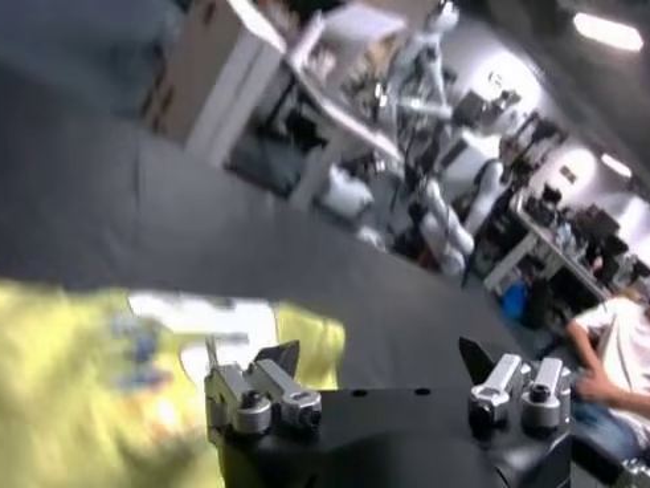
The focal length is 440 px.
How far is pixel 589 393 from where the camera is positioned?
1.39 m

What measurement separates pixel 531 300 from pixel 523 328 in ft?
0.88

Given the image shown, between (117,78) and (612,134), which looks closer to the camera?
(117,78)

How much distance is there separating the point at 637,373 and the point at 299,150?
295.1 cm

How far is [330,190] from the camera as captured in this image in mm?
2906

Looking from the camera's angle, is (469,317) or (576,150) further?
(576,150)

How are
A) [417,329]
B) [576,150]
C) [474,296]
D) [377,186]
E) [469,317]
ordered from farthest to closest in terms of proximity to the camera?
[576,150] → [377,186] → [474,296] → [469,317] → [417,329]

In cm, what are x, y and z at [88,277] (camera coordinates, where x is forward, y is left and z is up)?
(30.9, 16.0, -2.3)

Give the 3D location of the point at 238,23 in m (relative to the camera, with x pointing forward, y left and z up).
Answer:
(1.070, 0.205, 0.532)

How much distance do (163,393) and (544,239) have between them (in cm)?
372.6

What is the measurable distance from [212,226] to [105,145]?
129mm

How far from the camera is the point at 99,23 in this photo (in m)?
3.25

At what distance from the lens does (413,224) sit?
7.620ft

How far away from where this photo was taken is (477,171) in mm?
1954

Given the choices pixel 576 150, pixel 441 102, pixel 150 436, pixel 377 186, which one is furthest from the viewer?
pixel 576 150

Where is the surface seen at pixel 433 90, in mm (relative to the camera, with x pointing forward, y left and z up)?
(2638, -674, 944)

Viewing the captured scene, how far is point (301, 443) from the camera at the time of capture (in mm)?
148

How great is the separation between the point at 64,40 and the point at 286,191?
5.039 feet

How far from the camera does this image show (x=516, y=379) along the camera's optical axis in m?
0.18

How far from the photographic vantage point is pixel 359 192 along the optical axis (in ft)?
9.76

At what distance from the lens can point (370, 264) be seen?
2.031 ft

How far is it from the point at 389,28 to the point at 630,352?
188.2 centimetres

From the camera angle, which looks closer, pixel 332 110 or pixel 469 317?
pixel 469 317
